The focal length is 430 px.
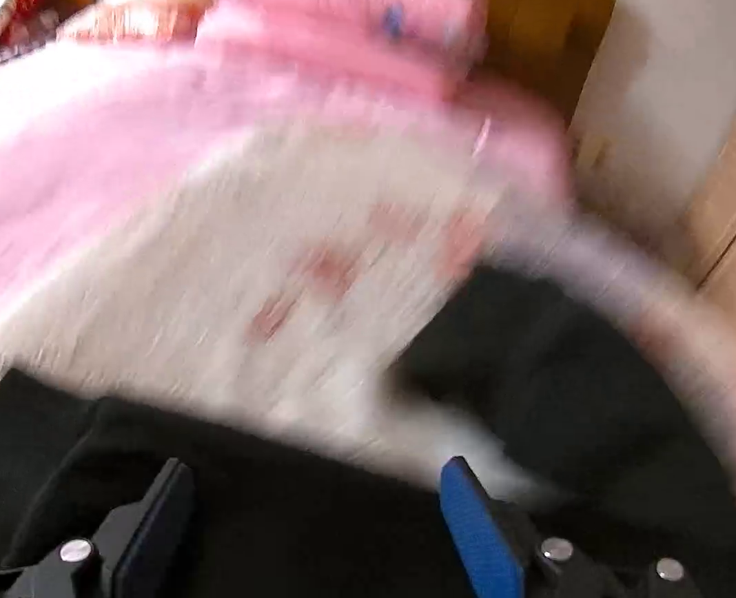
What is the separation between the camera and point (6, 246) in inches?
12.99

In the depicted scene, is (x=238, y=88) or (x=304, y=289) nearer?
(x=304, y=289)

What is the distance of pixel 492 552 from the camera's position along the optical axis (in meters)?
0.075

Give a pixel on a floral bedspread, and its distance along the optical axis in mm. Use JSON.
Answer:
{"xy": [196, 291], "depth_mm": 225}

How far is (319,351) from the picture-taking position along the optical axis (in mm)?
216

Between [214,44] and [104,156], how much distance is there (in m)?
0.652

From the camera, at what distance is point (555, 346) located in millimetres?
189

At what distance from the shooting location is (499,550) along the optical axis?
7.2 cm

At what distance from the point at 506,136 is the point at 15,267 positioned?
0.960 meters

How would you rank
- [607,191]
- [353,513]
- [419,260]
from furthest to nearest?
[607,191] → [419,260] → [353,513]

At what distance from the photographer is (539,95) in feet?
4.091

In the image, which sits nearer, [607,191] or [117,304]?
[117,304]

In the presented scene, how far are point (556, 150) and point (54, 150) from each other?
3.512 ft

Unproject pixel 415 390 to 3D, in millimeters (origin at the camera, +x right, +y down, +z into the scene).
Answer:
(24, 44, 204)

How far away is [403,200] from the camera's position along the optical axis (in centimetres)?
33.6

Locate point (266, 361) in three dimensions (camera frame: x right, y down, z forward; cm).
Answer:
(-5.0, 3.0, 20.4)

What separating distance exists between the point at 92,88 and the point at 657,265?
1634mm

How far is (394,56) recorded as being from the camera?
860mm
